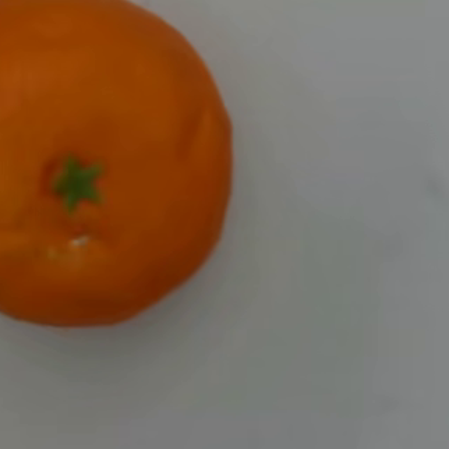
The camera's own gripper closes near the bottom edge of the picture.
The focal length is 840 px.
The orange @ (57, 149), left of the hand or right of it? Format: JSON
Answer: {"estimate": "left"}
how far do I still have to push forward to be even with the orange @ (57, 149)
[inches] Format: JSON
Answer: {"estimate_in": 1.8}
